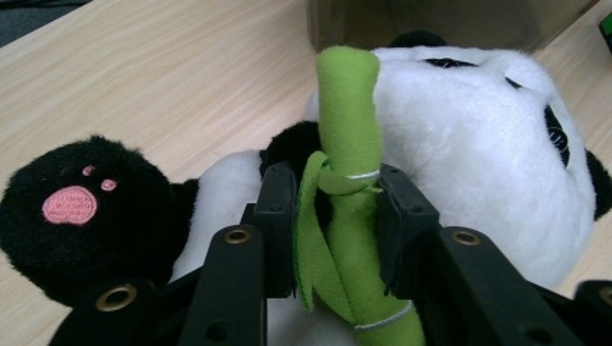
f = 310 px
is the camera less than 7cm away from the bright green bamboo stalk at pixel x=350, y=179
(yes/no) No.
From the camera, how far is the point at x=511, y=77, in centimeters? 10.2cm.
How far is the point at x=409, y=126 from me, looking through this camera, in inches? 3.6in.
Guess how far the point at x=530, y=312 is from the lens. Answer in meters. 0.049m.
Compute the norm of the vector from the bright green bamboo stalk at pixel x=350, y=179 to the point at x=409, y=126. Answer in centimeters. 2.5cm.
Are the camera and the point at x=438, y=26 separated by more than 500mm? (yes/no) No.
